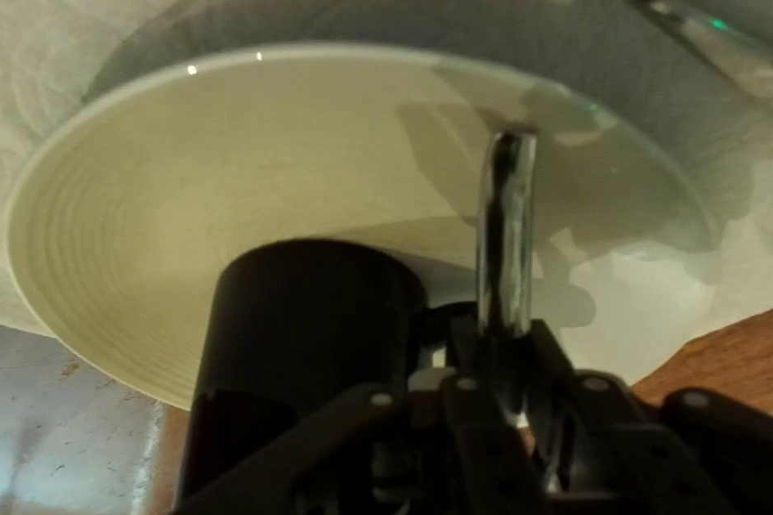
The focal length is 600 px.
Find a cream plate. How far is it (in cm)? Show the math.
Position in the image: (274, 144)
Edges: (7, 239), (697, 199)
Size in the image = sqrt((697 - 7)^2 + (239 - 199)^2) = 691 px
True size ≈ 17.9 cm
Depth = focal length * true size / size in the image = 600 * 17.9 / 691 = 15.5 cm
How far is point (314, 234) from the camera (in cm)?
19.5
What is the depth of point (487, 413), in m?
0.116
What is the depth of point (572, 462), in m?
0.124
